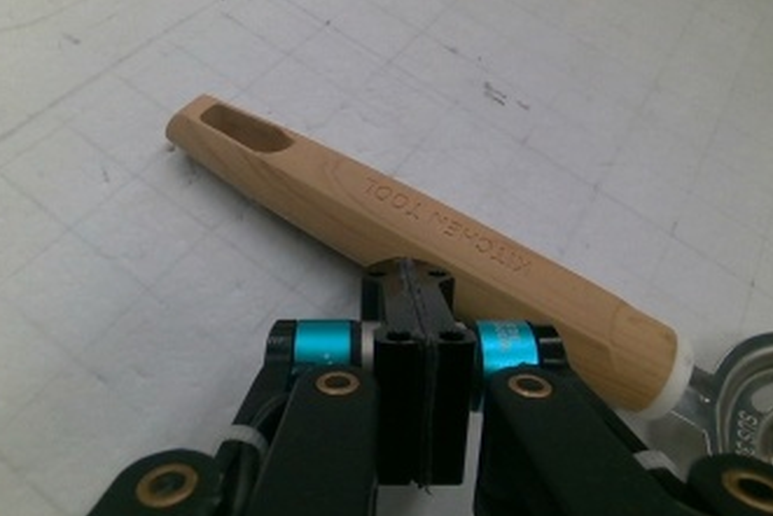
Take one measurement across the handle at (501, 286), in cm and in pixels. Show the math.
Real span ≈ 12.0 cm
Endpoints: (184, 110), (686, 389)
Span in the image = √((686 - 184)² + (389 - 110)²) = 574 px
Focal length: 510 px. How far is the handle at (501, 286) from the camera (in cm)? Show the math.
Depth = focal length × real span / span in the image = 510 × 12.0 / 574 = 10.7 cm
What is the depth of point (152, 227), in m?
0.116
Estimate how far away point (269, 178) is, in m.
0.113
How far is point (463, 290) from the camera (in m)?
0.095
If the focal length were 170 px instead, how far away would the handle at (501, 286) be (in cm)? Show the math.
Depth = focal length × real span / span in the image = 170 × 12.0 / 574 = 3.6 cm
